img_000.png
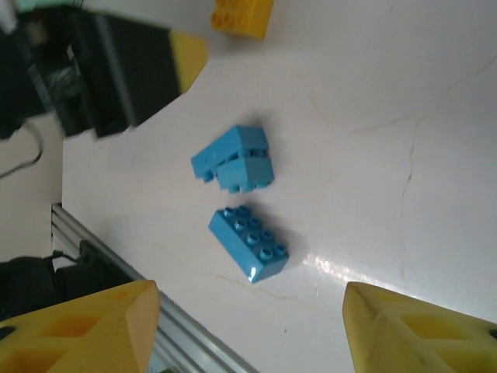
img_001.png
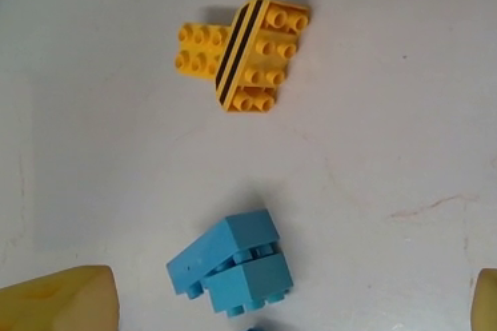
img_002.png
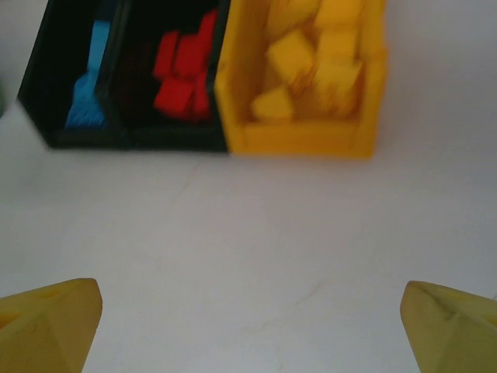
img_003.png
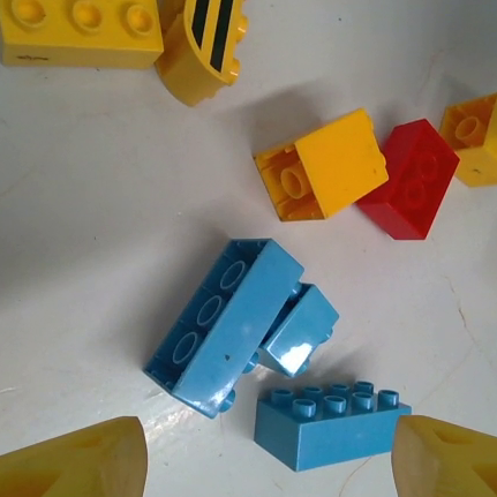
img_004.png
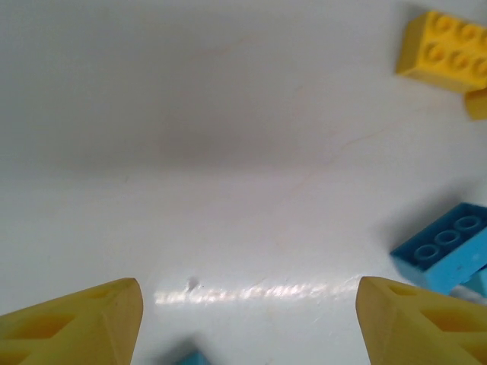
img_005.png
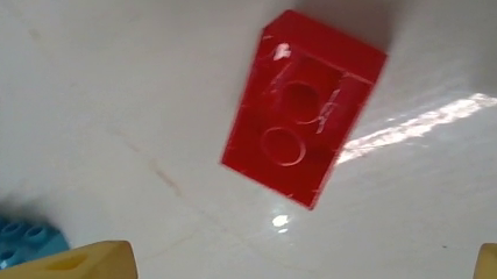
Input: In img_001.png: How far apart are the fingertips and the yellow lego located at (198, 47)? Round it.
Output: About 23 cm from the yellow lego located at (198, 47).
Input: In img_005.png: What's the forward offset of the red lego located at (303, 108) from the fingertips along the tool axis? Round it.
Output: Estimated 4 cm.
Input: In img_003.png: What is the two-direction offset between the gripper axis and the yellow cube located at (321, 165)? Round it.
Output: Shift it 2 cm to the right and 3 cm up.
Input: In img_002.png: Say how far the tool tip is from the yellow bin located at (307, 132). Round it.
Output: 17 cm away.
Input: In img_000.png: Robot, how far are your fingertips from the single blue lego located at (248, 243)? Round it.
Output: About 14 cm from the single blue lego located at (248, 243).
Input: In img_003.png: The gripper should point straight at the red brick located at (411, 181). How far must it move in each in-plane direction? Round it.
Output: Move the gripper 7 cm to the right and 2 cm up.
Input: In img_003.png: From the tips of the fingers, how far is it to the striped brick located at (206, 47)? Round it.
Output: About 12 cm from the striped brick located at (206, 47).
